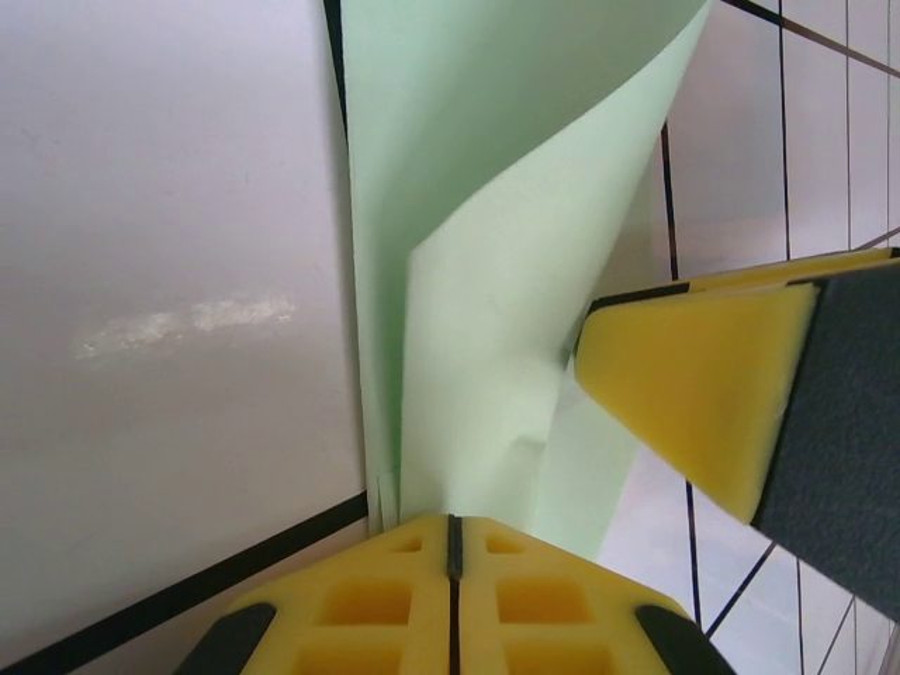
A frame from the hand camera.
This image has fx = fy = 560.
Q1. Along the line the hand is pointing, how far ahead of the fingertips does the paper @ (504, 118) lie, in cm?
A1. 4.3 centimetres

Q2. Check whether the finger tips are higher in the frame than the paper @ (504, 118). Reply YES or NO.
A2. NO

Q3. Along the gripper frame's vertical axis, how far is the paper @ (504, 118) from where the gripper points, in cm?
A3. up 6.3 centimetres

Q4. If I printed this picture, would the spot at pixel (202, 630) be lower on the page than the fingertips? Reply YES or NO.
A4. YES

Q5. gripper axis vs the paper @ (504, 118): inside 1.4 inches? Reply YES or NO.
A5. NO

